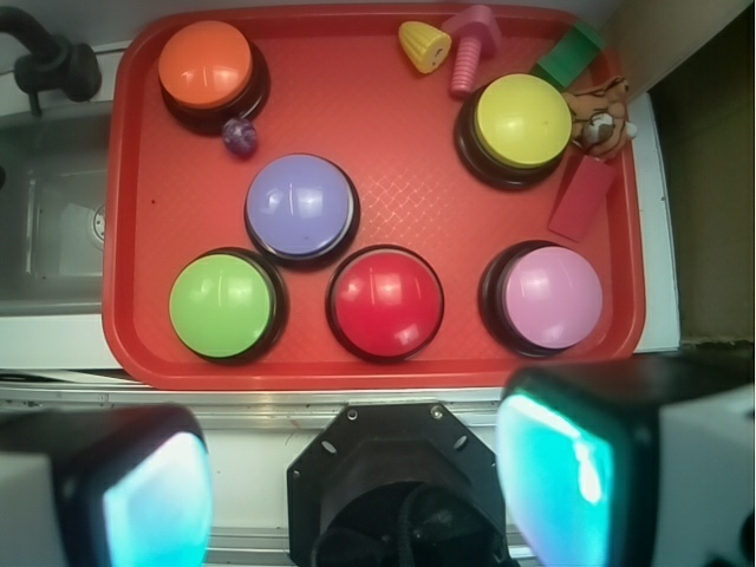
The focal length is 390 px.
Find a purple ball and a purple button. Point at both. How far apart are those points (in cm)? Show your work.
Purple ball: at (240, 136), depth ≈ 28.2 cm
Purple button: at (301, 208), depth ≈ 27.0 cm
Offset in the image plane ≈ 7.3 cm
Depth offset = 28.2 - 27.0 = 1.2 cm
Total distance = √(offset in the image plane² + depth offset²) = √(7.3² + 1.2²) = 7.4 cm
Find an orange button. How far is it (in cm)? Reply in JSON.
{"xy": [207, 65], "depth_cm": 27.3}
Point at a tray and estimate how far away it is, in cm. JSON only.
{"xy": [353, 105], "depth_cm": 30.9}
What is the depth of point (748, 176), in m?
0.246
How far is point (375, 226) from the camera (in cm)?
30.1
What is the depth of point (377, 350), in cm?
27.4
